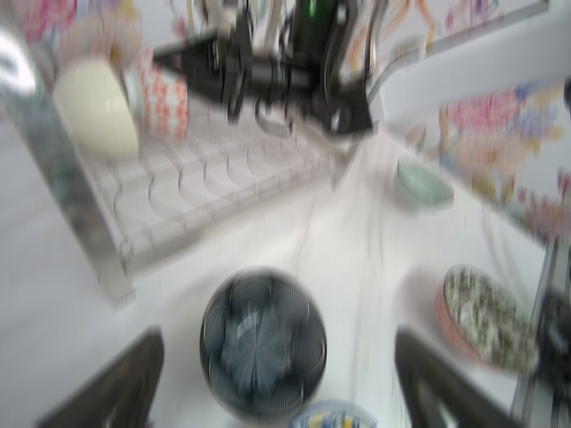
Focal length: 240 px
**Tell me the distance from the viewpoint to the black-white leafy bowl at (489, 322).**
344mm, roughly.

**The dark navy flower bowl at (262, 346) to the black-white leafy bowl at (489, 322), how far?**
It comes to 320mm.

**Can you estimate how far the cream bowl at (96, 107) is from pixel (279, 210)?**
Just about 263mm.

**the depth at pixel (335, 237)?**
Around 394mm.

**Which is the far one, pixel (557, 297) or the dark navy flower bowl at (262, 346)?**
The farther one is pixel (557, 297).

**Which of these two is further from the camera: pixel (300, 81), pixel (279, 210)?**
Pixel (279, 210) is deeper.

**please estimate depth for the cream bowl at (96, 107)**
The cream bowl at (96, 107) sits about 254mm away.

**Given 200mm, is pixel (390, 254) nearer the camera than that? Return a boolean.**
False

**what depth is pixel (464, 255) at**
Its depth is about 454mm.

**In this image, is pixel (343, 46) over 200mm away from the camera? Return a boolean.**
True

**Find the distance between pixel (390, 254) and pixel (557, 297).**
That's roughly 313mm.

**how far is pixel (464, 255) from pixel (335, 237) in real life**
260mm

